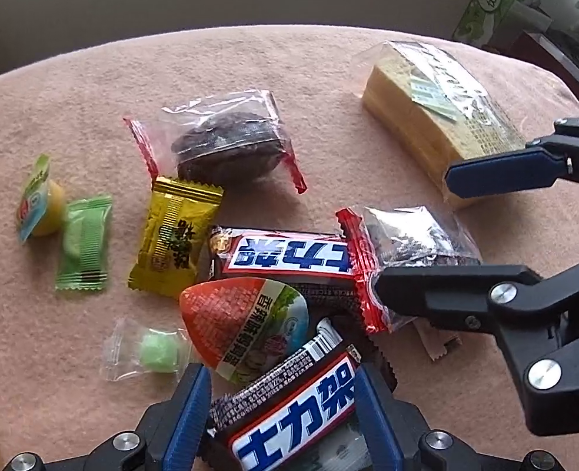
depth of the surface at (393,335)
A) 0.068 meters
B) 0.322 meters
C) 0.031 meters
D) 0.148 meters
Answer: D)
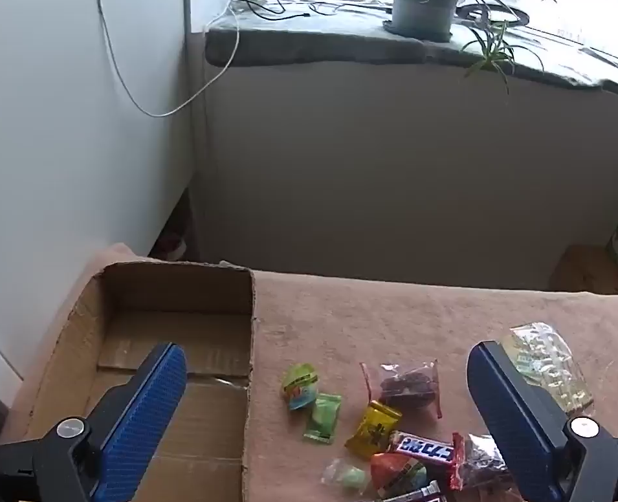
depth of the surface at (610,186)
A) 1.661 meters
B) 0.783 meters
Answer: B)
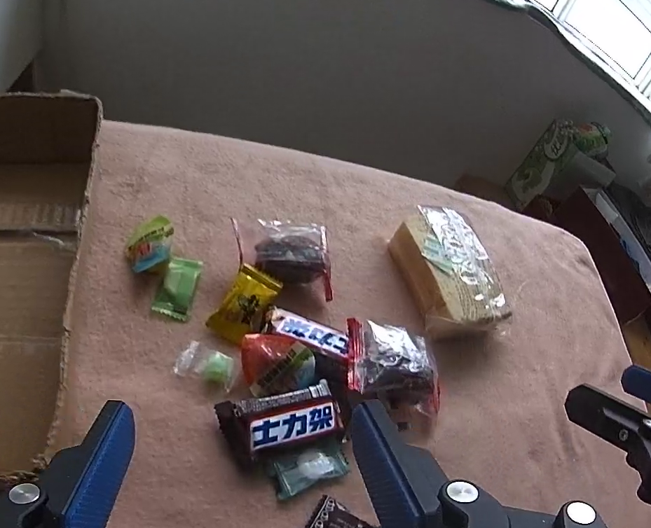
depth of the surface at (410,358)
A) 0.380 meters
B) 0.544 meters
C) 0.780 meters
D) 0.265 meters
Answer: D)
